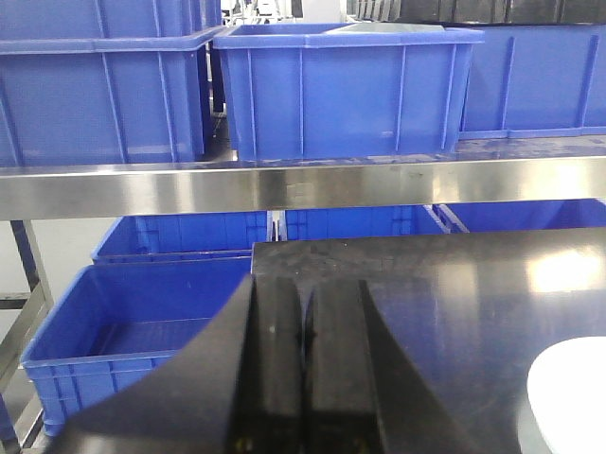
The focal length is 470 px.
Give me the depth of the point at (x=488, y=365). Somewhere near 410 mm.
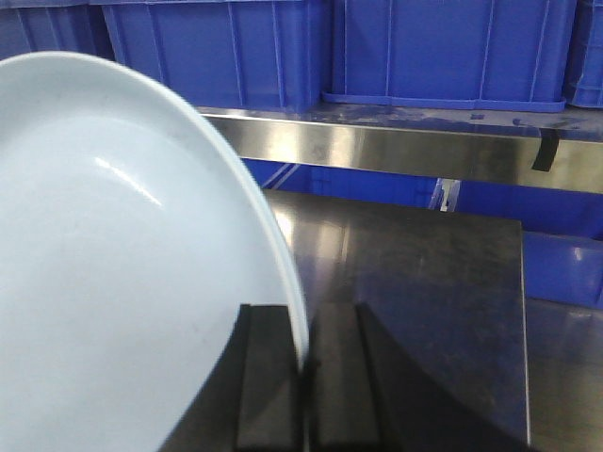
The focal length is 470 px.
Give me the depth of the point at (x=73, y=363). Somewhere near 155 mm.
